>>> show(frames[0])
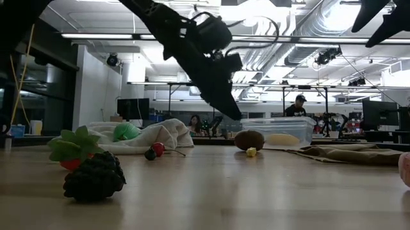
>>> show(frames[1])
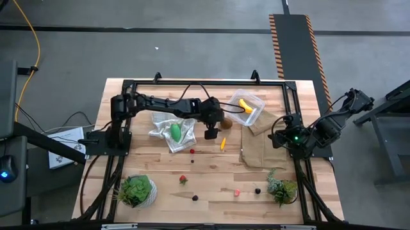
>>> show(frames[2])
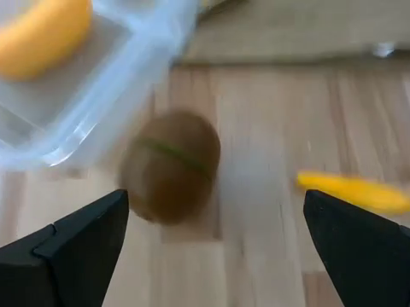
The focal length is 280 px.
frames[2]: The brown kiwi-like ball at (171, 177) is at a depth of 5.5 inches.
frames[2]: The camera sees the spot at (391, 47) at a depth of 7.9 inches.
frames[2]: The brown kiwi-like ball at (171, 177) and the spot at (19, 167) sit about 5.0 inches from each other.
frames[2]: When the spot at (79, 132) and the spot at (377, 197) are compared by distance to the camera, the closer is the spot at (377, 197).
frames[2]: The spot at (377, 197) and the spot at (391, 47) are 4.5 inches apart.
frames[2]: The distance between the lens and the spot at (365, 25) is 8.0 inches.
